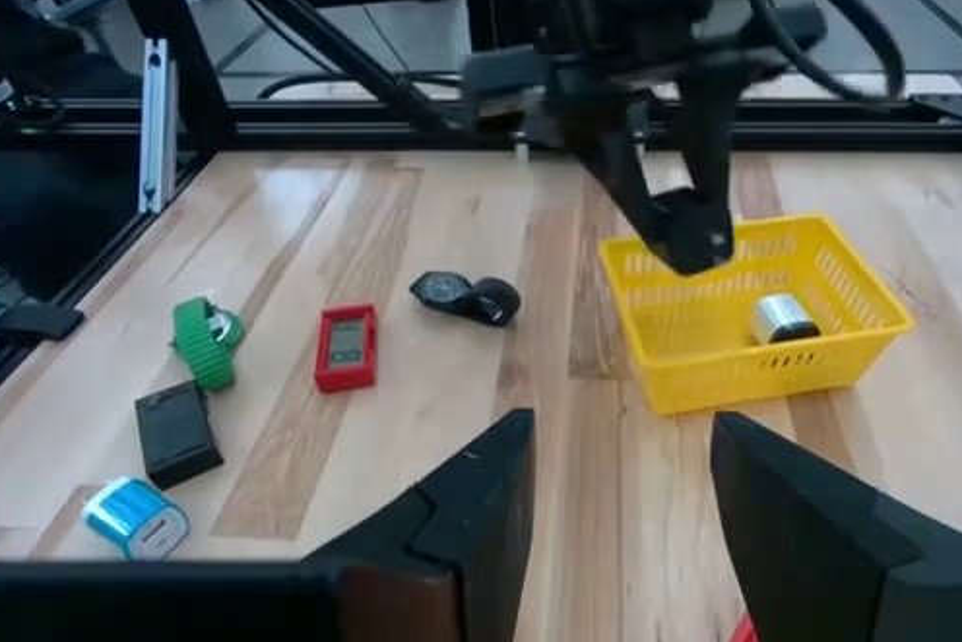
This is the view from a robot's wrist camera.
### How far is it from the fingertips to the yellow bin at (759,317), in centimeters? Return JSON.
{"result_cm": 30.6}

